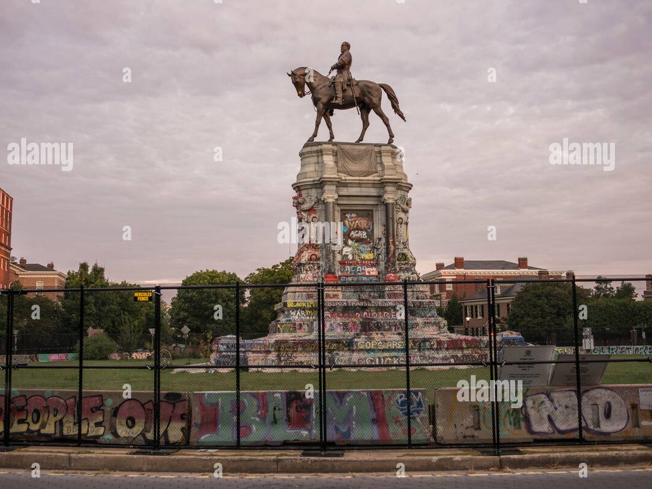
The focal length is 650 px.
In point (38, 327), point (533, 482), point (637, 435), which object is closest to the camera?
point (533, 482)

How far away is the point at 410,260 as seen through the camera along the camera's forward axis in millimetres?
40658

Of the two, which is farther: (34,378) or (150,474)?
(34,378)

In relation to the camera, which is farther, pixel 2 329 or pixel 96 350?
pixel 2 329

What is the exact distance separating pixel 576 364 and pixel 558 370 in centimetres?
173

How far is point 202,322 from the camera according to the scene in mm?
56469

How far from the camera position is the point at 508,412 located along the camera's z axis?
46.0 feet

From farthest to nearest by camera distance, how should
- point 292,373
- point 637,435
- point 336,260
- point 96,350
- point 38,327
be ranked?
point 336,260 > point 292,373 > point 38,327 > point 96,350 > point 637,435

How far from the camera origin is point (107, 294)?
2505 inches

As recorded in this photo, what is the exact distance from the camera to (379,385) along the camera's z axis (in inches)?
930

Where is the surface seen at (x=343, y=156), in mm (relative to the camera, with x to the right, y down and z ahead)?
(1124, -5575, 41327)

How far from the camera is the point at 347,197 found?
40824 mm

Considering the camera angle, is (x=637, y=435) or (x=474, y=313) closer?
(x=637, y=435)

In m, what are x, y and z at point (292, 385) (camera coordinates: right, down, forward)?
(-1.23, 5.22, 23.96)

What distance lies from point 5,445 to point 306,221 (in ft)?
91.4

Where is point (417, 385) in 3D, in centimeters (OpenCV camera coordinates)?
(324, 500, 2305)

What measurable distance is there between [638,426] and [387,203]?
26994 millimetres

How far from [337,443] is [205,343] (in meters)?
11.8

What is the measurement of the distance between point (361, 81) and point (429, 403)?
31.6 metres

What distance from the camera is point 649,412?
1431cm

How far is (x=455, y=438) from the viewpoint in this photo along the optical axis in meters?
13.9

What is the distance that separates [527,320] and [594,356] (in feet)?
25.1

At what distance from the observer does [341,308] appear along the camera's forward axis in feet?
121
